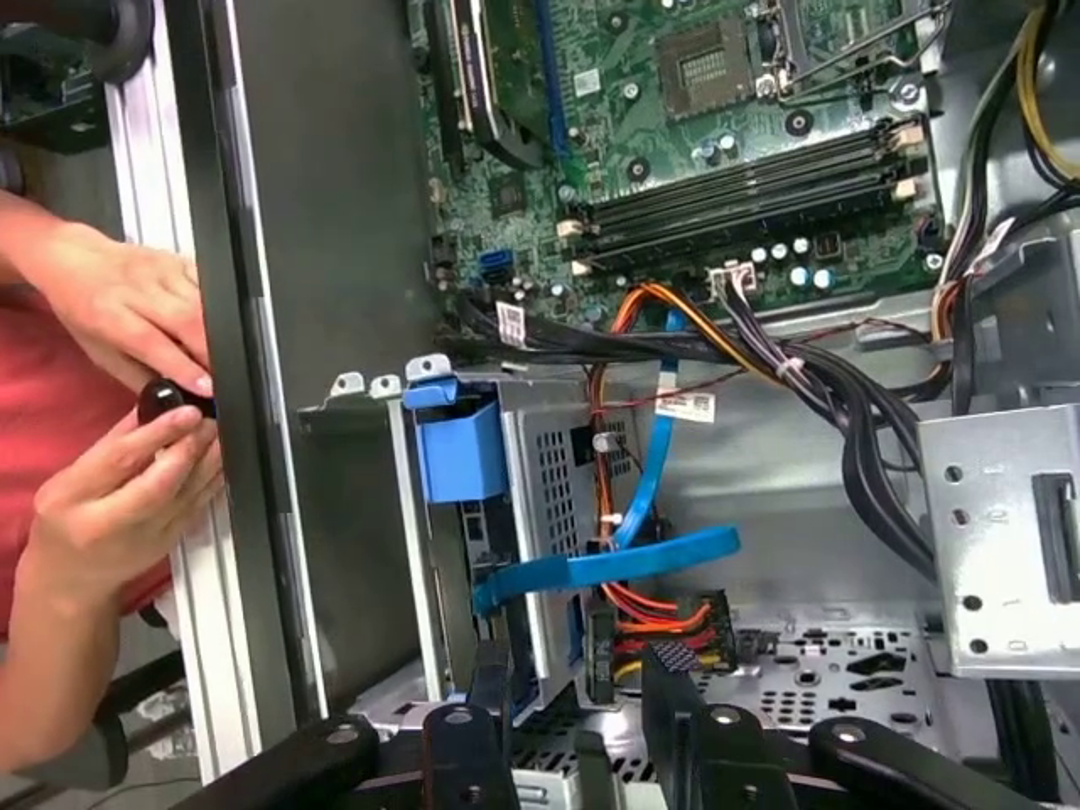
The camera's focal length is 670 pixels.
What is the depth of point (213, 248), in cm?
23.5
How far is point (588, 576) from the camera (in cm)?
17.3
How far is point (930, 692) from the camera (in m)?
0.233
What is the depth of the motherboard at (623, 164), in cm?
33.3
